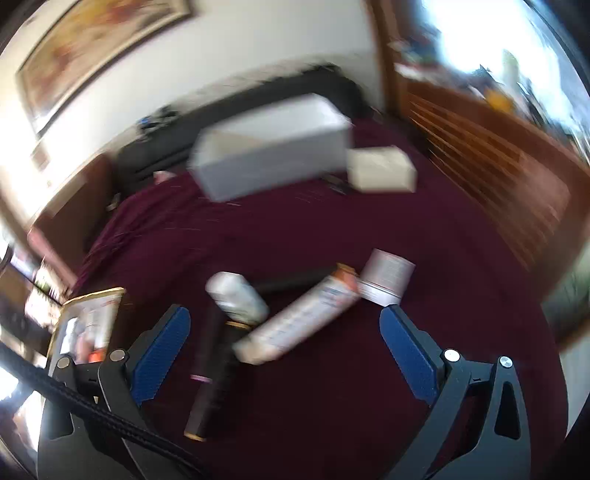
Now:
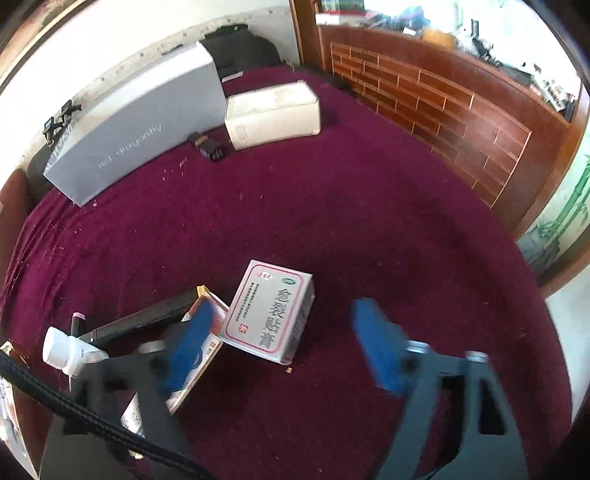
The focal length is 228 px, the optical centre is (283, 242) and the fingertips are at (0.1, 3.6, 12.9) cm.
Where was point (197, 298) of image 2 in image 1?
[336, 269]
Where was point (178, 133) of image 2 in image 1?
[309, 168]
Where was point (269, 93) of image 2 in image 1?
[378, 153]
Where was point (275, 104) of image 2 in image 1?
[385, 165]
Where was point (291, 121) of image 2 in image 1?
[396, 179]
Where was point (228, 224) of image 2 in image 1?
[358, 237]
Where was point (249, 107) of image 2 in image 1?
[365, 162]
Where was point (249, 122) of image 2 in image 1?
[366, 173]
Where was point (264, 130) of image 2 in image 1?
[377, 181]
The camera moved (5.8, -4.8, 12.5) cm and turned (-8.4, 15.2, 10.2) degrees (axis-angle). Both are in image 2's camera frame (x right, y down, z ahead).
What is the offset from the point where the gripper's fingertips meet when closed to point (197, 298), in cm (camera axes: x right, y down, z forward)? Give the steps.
Same point in image 1: (336, 269)
Lens distortion: too large to triangulate
Depth by eye ≈ 13.7 cm
Right of the camera ≈ -5.6 cm
Down from the camera ≈ 3.6 cm
Offset = (right, down, depth) - fingertips = (-5.6, 3.6, 13.7) - (0.1, 3.6, 12.9) = (-5.7, 0.0, 0.8) cm
Is that point where the fingertips would close? no
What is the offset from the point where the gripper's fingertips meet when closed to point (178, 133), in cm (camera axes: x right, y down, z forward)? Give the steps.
Same point in image 1: (309, 168)
Lens distortion: too large to triangulate
Depth by eye ≈ 25.3 cm
Right of the camera ≈ -13.9 cm
Down from the camera ≈ -14.4 cm
Offset = (right, down, depth) - fingertips = (-13.9, -14.4, 25.3) - (0.1, 3.6, 12.9) = (-14.0, -18.0, 12.4) cm
Is that point where the fingertips would close? no
